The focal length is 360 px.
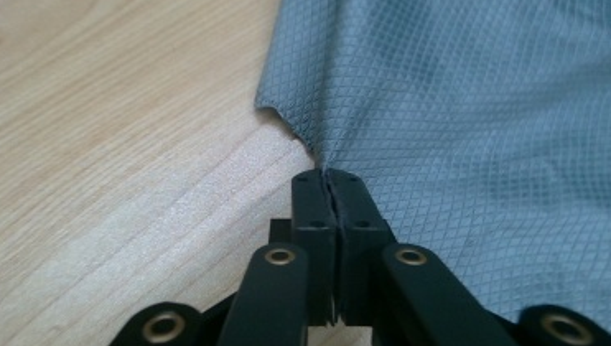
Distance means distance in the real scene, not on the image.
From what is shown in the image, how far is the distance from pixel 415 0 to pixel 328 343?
0.388 feet

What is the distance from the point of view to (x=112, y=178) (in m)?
0.12

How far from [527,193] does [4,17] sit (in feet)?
0.66

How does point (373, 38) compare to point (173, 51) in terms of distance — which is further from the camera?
point (173, 51)

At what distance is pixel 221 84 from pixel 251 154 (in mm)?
31

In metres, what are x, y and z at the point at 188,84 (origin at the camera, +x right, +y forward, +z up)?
(-0.044, 0.133, 0.033)

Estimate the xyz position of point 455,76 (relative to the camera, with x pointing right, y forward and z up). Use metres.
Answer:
(0.051, 0.125, 0.033)

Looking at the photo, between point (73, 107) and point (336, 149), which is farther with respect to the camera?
point (73, 107)

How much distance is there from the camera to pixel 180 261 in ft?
0.36

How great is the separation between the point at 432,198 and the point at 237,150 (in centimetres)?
6.5

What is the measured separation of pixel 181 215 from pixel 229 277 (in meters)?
0.03

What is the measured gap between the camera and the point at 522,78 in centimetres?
13.9

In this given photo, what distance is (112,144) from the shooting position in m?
0.12

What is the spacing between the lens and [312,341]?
102 millimetres

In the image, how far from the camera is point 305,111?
0.12m

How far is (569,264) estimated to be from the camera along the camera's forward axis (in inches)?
4.07

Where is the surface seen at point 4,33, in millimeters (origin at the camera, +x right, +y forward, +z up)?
(-121, 137, 56)

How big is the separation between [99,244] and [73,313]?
21mm

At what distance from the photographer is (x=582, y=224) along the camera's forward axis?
0.12 metres

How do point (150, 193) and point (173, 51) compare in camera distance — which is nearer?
point (150, 193)

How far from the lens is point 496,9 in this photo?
0.15 m
